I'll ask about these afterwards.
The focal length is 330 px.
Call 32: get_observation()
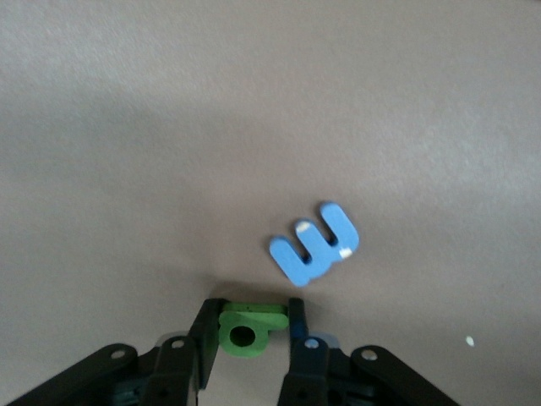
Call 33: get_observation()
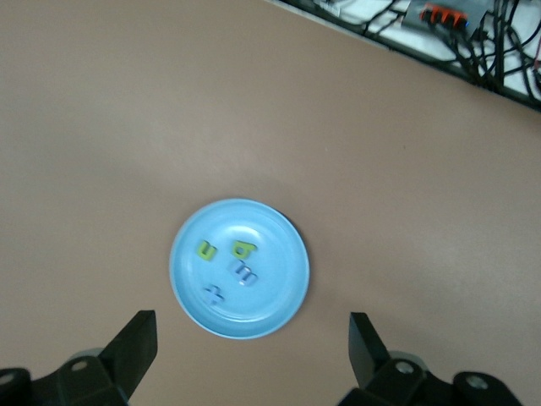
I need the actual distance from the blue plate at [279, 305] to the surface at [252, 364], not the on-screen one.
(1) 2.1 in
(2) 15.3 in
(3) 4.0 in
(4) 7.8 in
(3)

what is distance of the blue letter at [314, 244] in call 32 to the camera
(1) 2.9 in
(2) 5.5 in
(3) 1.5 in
(2)

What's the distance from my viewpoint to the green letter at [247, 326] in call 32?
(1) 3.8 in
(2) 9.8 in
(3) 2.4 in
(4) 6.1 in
(4)

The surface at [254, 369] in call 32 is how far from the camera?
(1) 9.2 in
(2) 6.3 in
(2)

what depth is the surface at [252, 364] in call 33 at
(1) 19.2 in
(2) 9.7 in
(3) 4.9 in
(1)

